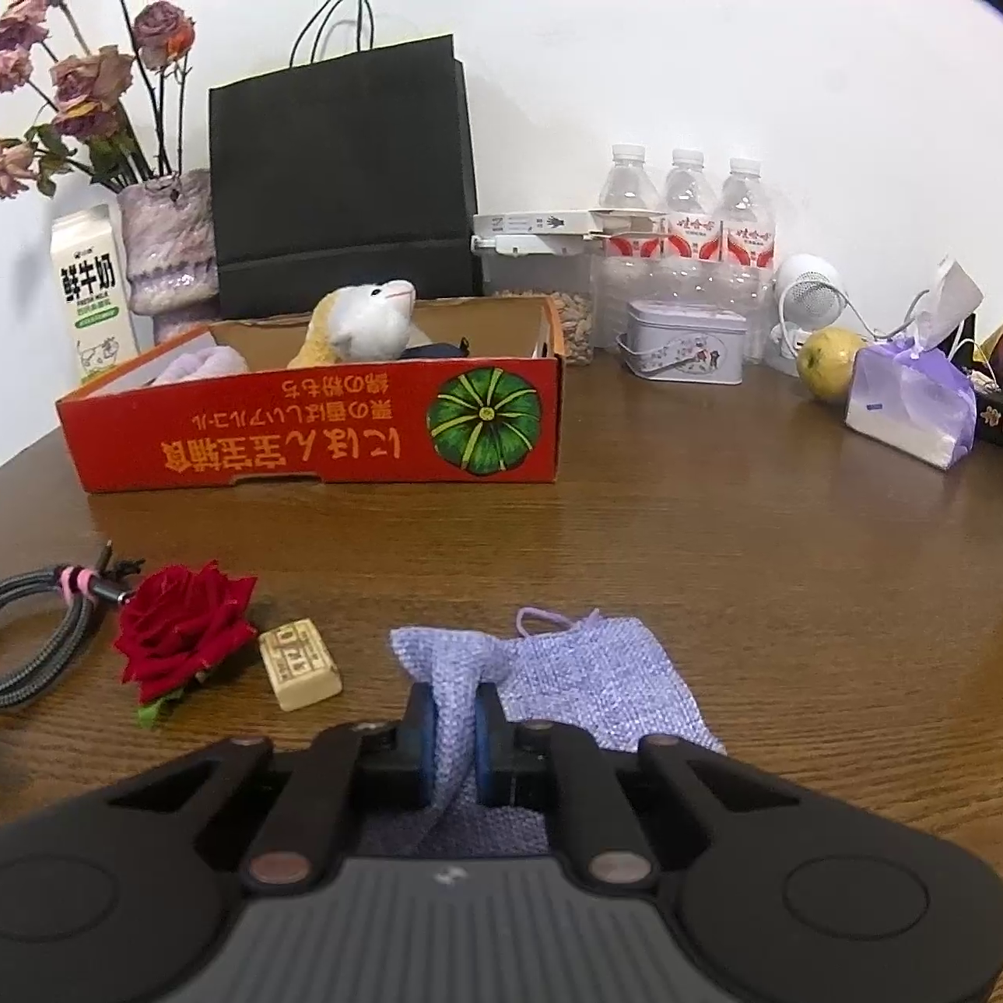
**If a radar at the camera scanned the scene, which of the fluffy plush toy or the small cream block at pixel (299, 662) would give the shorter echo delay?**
The small cream block.

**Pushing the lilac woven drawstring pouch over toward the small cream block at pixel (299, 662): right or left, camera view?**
Left.

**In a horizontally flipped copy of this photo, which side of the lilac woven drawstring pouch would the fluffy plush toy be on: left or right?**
Right.

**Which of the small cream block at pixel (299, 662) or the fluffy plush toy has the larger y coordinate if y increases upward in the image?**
The fluffy plush toy.

